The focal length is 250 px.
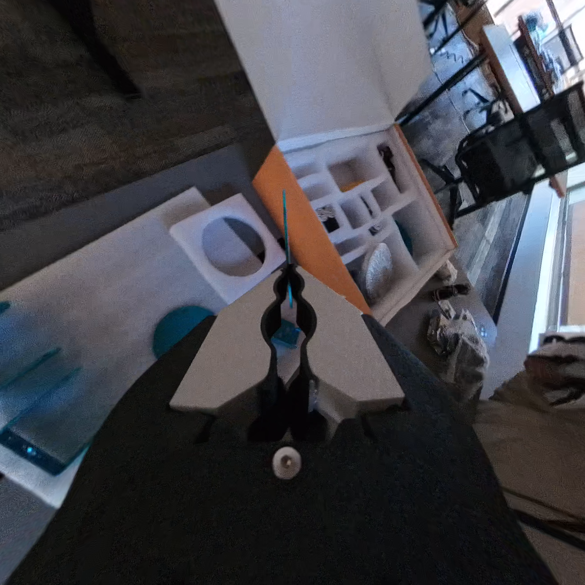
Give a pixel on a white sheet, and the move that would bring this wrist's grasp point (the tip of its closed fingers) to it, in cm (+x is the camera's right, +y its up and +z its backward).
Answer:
[95, 285], offset (-20.2, -0.7, -9.9)

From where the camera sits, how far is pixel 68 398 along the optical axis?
0.732 feet

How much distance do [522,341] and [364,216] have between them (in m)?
2.596

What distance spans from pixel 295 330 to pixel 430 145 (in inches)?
117.92

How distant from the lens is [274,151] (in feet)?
1.040

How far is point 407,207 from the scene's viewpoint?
0.534m

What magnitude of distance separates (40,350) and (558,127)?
245.2 cm

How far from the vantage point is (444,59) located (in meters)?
3.246

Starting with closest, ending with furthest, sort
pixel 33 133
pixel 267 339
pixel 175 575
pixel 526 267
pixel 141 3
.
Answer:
pixel 175 575 → pixel 267 339 → pixel 33 133 → pixel 141 3 → pixel 526 267

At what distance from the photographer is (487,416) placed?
0.566 metres

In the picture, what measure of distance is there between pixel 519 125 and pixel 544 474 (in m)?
2.080

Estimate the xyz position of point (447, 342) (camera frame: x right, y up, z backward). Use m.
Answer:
(0.333, -0.109, -0.529)

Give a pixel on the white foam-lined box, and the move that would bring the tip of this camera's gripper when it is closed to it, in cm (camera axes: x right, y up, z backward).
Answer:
(421, 202), offset (27.0, 17.4, -36.2)

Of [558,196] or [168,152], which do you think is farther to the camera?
[558,196]

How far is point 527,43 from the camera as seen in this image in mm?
2424

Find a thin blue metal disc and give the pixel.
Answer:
(285, 234)

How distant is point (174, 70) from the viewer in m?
1.179

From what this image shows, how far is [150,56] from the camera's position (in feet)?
3.701

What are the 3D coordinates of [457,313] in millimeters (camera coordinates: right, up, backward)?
(417, -54, -621)

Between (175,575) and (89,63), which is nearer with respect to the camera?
(175,575)
